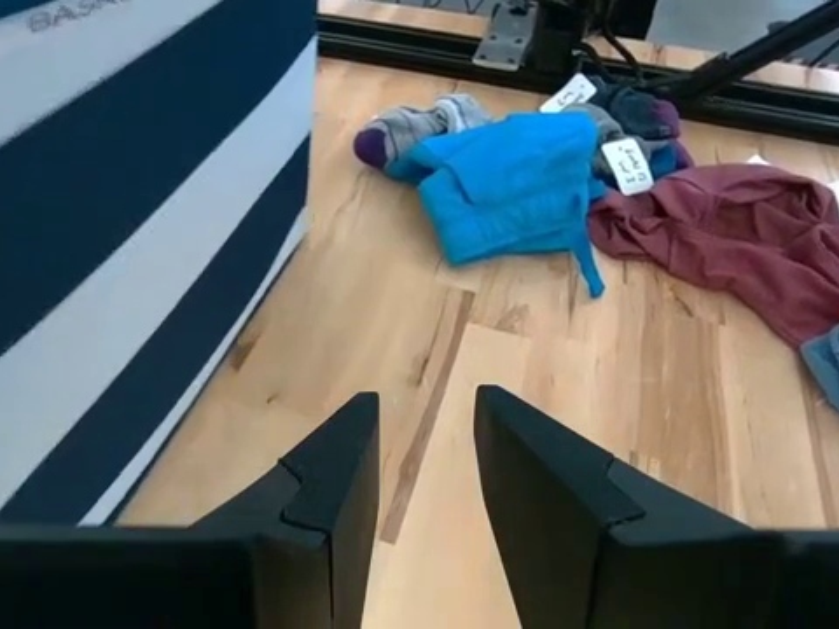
Lining the jaws up with the garment at (507, 189) requires a translation of 8.4 cm right and 0.2 cm up.
Aligning the TCP with the cloth at (736, 224) requires a shift to the right.
In the gripper's forward direction, the gap from the tips to the cloth at (736, 224) measures 33.2 cm.
The depth of the garment at (507, 189) is 43.1 cm.
